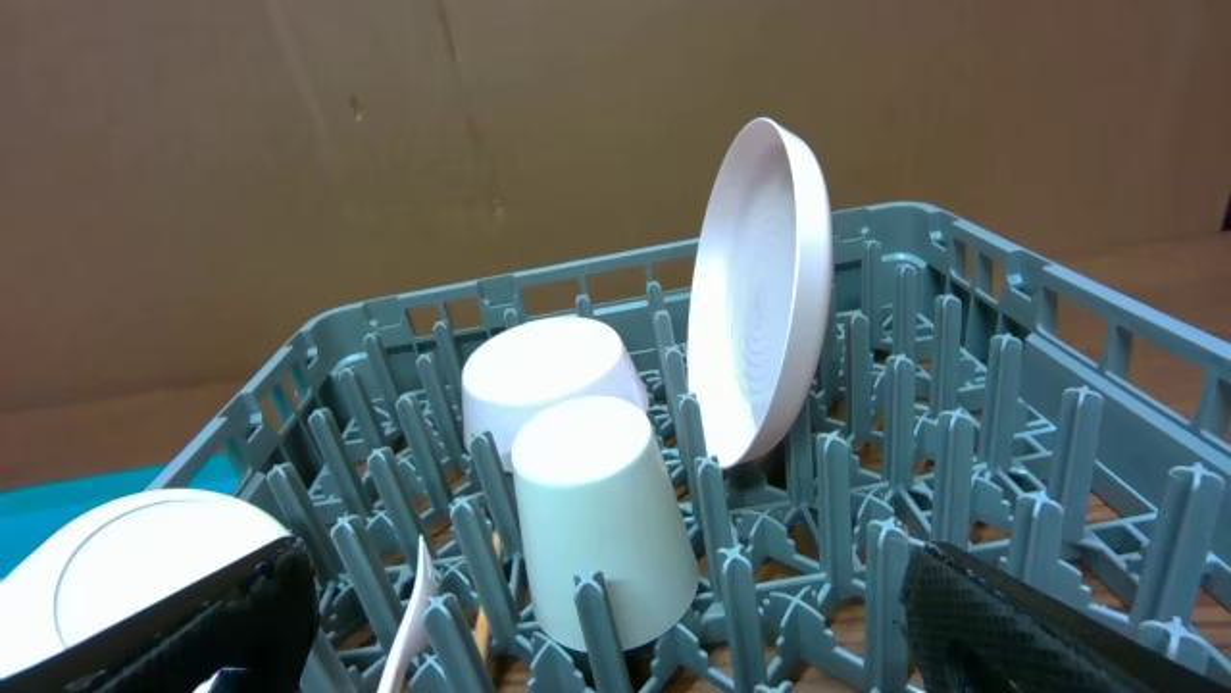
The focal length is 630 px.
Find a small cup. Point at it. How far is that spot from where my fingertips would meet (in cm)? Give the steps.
Where the fingertips would meet: pixel (608, 573), depth ≈ 9.5 cm
Small cup: pixel (591, 482), depth ≈ 22.6 cm
Ahead = object depth − fingertip depth = 22.6 − 9.5 = 13.1 cm
Right of the fingertips ≈ -0.6 cm
Down from the fingertips ≈ 1.5 cm
Total distance = √(ahead² + right² + down²) = √(13.1² + (-0.6)² + 1.5²) = 13.2 cm
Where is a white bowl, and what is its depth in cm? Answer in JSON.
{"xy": [762, 276], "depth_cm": 35.3}
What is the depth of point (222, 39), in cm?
53.5
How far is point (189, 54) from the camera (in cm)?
54.2
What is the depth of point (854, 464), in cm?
33.7
